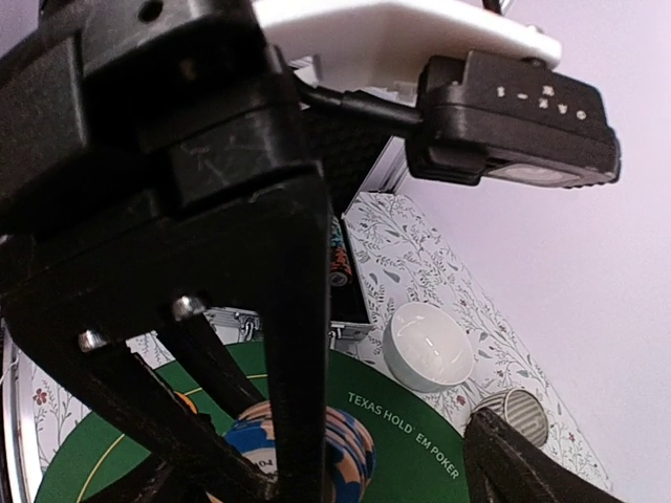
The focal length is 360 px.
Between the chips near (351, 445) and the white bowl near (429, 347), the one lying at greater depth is the white bowl.
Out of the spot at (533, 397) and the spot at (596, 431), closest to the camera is the spot at (533, 397).
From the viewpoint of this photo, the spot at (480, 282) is 25.8 inches away.
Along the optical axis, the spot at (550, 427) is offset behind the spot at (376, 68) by 14.7 inches.
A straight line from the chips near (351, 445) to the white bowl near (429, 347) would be 15.0 inches long.
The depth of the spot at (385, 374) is 16.2 inches.
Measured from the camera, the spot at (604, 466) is 16.5 inches away.
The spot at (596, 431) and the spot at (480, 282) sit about 14.3 inches from each other.
